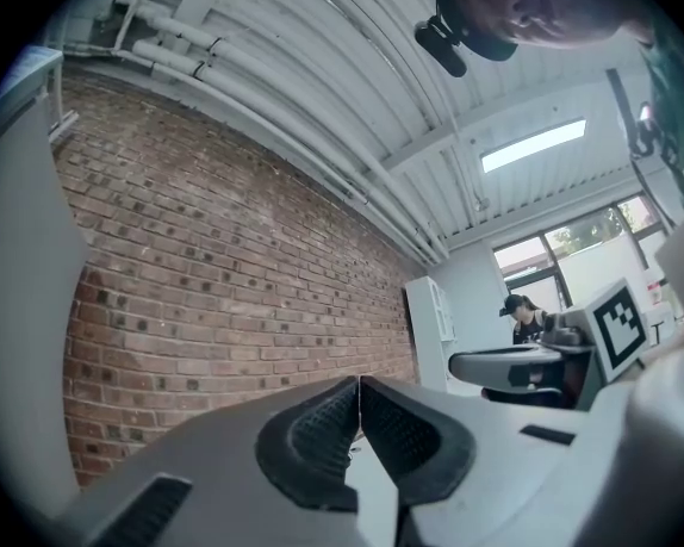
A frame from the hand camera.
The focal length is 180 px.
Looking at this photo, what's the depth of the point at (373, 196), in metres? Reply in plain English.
The point at (373, 196) is at a depth of 1.52 metres.
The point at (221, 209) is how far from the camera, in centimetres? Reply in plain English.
The point at (221, 209) is at a depth of 74 centimetres.
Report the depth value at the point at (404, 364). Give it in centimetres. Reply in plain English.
The camera sees the point at (404, 364) at a depth of 140 centimetres.
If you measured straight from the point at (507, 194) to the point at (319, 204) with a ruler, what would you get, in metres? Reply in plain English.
The vector from the point at (507, 194) to the point at (319, 204) has a length of 2.50 metres.
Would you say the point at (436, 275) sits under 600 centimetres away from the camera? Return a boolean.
True
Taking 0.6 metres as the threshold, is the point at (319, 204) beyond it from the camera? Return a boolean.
True
